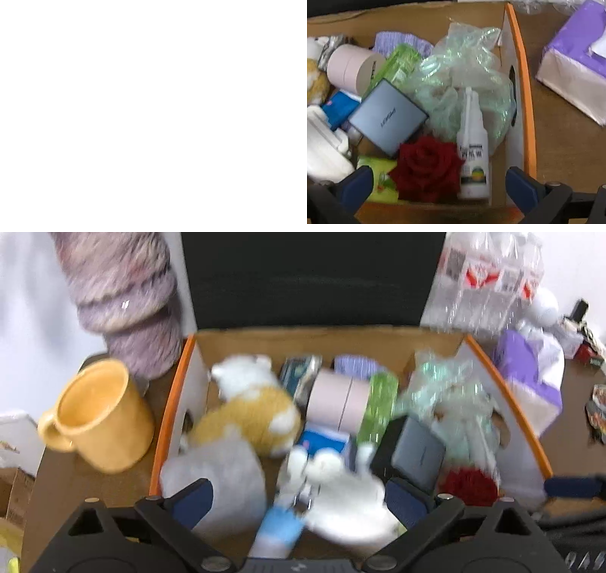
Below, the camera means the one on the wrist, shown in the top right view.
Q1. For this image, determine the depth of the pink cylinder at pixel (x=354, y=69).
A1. 256 mm.

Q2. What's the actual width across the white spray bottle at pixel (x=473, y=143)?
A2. 27 mm.

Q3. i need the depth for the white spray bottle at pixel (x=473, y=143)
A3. 212 mm.

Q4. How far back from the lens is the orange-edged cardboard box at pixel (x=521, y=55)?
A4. 217 mm.

